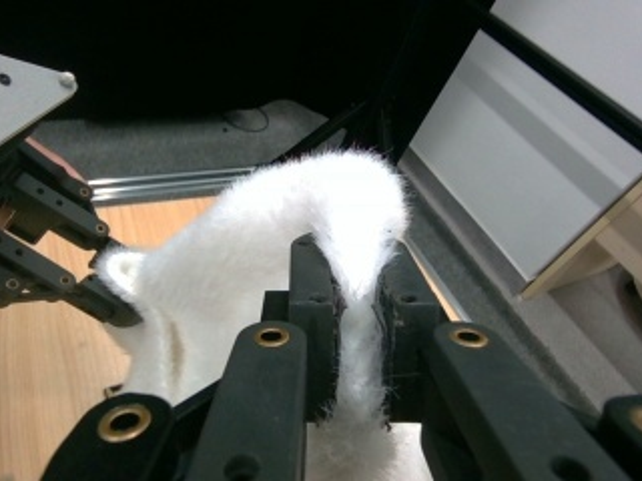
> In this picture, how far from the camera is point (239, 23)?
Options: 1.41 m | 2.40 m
1.41 m
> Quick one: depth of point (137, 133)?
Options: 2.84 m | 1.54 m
1.54 m
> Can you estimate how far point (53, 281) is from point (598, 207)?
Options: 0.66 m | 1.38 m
1.38 m
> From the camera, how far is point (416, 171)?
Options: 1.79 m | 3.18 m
1.79 m
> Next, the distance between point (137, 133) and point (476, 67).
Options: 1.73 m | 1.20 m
1.20 m
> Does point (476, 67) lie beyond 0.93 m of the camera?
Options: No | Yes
Yes
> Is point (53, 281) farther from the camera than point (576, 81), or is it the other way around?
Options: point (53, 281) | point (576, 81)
point (576, 81)
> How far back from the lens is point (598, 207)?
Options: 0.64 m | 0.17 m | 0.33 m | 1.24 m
1.24 m
